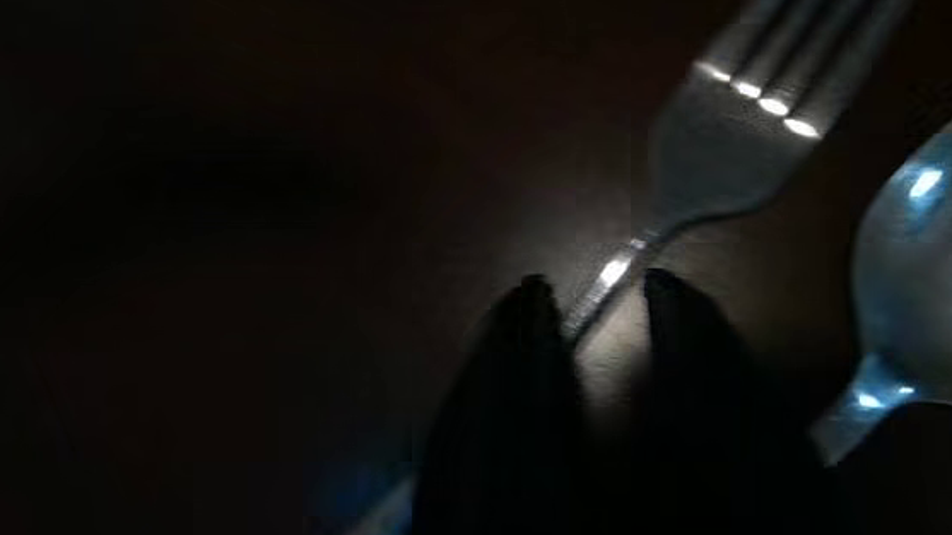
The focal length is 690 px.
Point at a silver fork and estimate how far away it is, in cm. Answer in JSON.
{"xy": [781, 70], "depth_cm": 11.5}
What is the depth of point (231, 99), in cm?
13.0
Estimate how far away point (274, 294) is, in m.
0.121
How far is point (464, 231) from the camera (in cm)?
11.9
